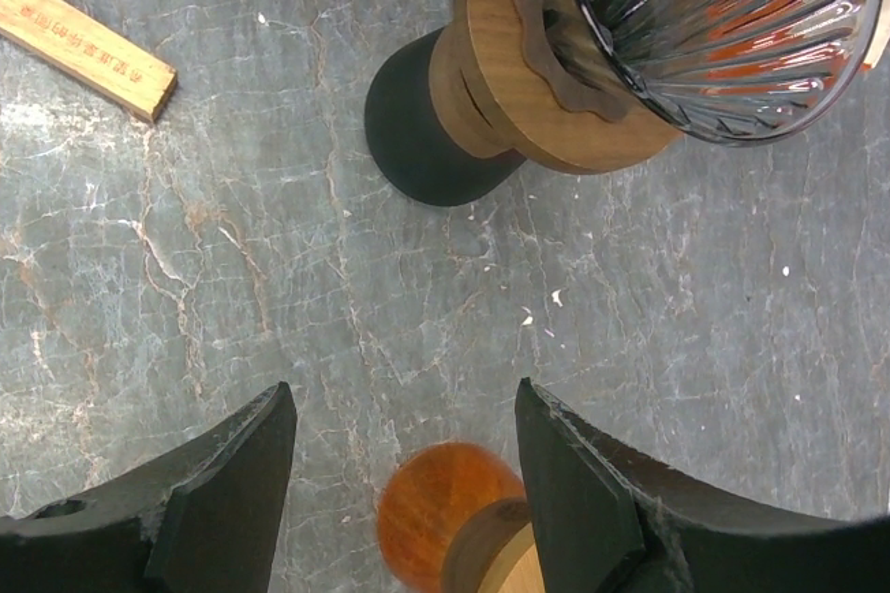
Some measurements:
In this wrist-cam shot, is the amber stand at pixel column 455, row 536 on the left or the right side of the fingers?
right
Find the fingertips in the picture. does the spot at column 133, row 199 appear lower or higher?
higher
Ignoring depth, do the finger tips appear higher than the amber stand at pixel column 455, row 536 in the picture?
yes
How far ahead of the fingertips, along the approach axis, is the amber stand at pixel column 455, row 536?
0.6 inches
